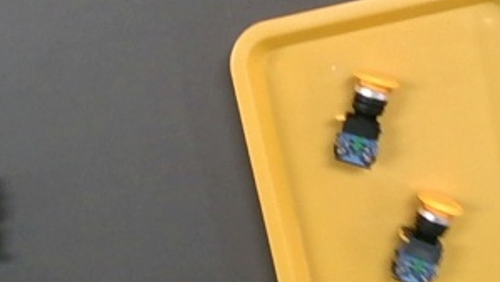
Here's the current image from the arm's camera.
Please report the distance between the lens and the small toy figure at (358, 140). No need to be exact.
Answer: 55 centimetres, roughly.
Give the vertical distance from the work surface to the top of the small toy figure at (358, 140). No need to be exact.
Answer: Its top is 4 centimetres up.
